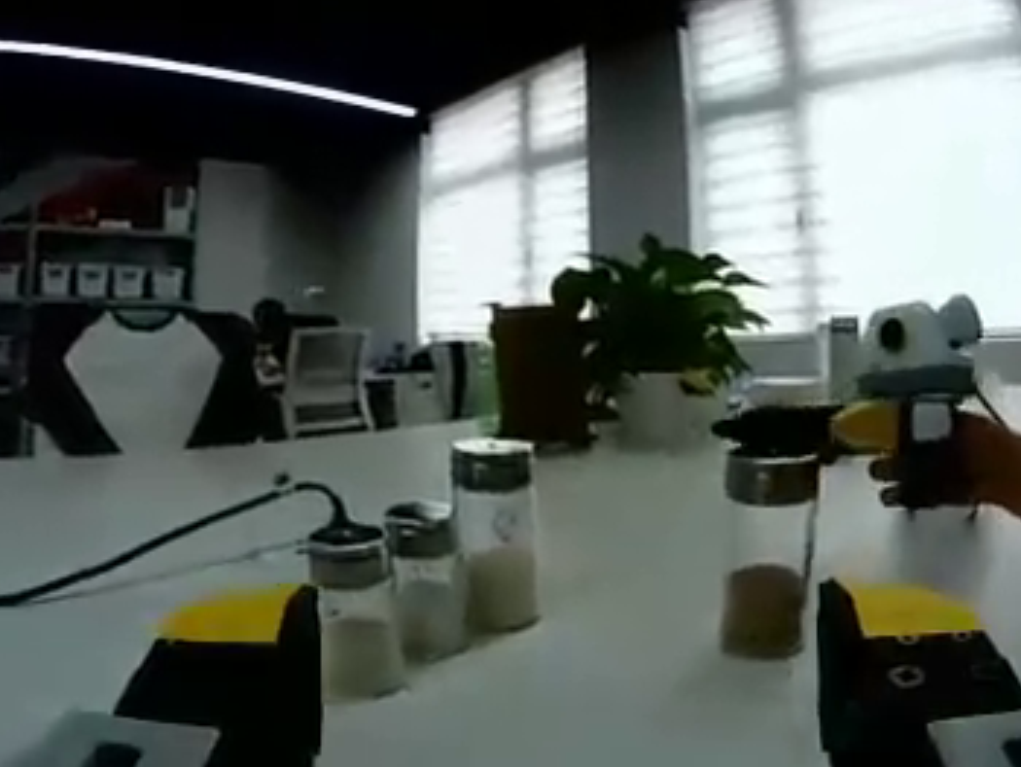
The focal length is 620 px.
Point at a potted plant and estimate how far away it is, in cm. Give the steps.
Position in the image: (660, 313)
Opposite edges: (639, 251), (708, 421)
Span in pixels = √((708 − 639)² + (421 − 251)²) = 183 px
Actual span ≈ 33.9 cm
Depth = focal length × actual span / span in pixels = 620 × 33.9 / 183 = 114.9 cm
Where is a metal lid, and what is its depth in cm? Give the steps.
Position in the image: (485, 465)
Opposite edges: (453, 465), (532, 465)
Span in pixels = 532 − 453 = 79 px
Actual span ≈ 4.9 cm
Depth = focal length × actual span / span in pixels = 620 × 4.9 / 79 = 38.5 cm
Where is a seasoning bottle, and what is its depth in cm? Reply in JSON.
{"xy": [771, 494], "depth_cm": 31.4}
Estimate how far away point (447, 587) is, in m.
0.33
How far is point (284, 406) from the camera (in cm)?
270.8
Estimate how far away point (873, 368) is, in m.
0.40
